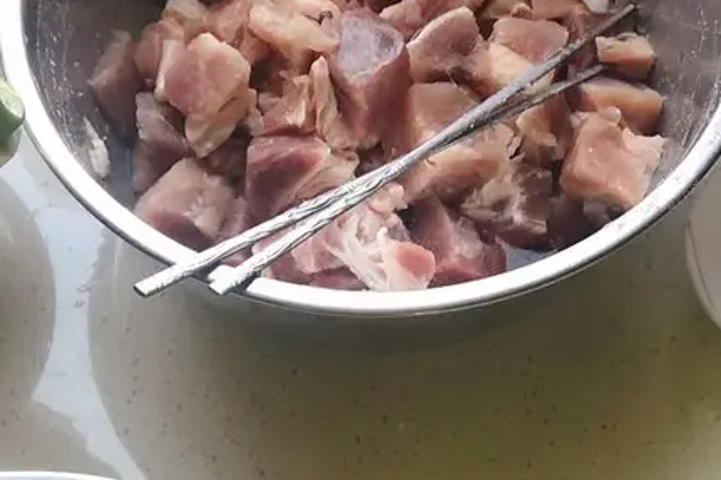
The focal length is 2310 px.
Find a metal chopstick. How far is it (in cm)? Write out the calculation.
Pixel: (375, 178)
Opposite edges: (141, 295), (633, 10)
Span in the image = sqrt((633 - 141)**2 + (295 - 10)**2) = 569 px
Real span ~ 17.7 cm
Distance from the camera = focal length * real span / span in the image = 2310 * 17.7 / 569 = 71.9 cm
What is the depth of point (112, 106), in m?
0.759
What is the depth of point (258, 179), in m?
0.737
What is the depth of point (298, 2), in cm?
76.1
